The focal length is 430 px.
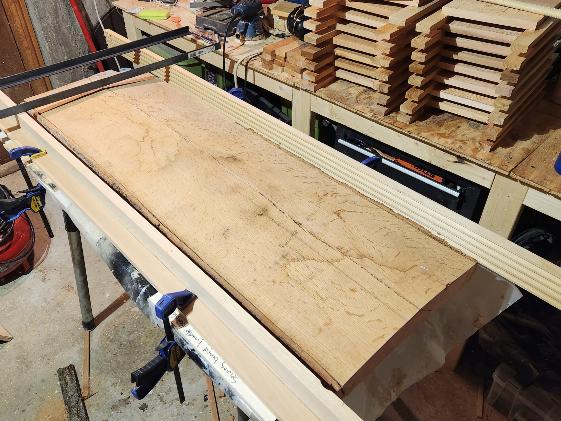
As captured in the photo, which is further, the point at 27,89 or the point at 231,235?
the point at 27,89

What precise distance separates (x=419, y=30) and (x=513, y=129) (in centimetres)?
57

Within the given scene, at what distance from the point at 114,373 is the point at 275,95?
181 cm

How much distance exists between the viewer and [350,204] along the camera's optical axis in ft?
3.95

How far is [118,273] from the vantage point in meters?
1.19

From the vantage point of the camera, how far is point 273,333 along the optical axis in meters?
0.92

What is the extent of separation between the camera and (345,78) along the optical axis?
207 centimetres

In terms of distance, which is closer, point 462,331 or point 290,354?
point 290,354

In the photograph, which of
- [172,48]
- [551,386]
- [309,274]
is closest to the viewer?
[309,274]

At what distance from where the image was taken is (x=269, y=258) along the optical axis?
1.04 meters

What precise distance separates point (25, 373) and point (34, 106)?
1.40m

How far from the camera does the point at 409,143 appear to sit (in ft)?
5.88

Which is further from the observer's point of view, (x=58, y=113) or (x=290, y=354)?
(x=58, y=113)

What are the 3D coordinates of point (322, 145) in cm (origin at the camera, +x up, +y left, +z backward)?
(21, -14, -141)

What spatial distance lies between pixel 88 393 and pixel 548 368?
6.86ft

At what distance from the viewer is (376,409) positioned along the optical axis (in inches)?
41.4

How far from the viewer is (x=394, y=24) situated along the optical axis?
65.0 inches

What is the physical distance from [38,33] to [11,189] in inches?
46.6

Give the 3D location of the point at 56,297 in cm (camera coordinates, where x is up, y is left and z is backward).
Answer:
(-52, 133, -250)

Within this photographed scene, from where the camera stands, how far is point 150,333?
232 cm

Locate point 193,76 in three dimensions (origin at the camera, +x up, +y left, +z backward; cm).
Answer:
(57, 38, -183)

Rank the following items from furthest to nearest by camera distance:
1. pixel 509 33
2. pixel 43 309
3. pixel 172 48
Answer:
pixel 172 48, pixel 43 309, pixel 509 33

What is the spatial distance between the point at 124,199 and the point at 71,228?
0.64 metres
